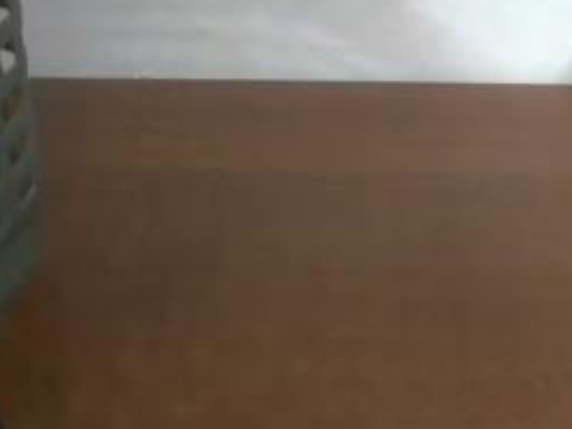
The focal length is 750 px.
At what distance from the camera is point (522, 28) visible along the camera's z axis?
589mm

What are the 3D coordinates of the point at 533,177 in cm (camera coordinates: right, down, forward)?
(16.3, -2.4, 47.8)

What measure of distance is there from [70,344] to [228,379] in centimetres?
8.1

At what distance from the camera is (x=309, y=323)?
373 millimetres

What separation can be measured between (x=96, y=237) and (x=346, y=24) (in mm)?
281

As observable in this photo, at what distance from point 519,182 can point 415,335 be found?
16.6 centimetres

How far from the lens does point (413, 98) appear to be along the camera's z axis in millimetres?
593

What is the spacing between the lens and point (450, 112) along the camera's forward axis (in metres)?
0.569

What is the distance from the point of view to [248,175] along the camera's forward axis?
50.1 centimetres

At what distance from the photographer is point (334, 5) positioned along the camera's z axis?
604 mm

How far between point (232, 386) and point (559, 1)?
41.4 cm

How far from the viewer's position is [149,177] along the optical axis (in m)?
0.506

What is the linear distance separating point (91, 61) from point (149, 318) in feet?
1.131

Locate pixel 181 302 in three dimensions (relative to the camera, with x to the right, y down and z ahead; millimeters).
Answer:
(-51, 44, 395)

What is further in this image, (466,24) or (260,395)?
(466,24)

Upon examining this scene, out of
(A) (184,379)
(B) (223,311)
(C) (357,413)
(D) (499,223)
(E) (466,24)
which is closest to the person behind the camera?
(C) (357,413)

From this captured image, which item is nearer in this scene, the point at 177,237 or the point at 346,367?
the point at 346,367

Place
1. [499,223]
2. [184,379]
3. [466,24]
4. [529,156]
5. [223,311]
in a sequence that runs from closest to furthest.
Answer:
[184,379], [223,311], [499,223], [529,156], [466,24]

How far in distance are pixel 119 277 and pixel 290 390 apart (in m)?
0.128

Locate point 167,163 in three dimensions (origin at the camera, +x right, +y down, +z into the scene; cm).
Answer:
(-7.8, -3.5, 52.3)

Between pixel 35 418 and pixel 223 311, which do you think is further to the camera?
pixel 223 311

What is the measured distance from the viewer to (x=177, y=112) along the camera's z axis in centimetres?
59.2

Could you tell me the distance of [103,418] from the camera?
0.332 m
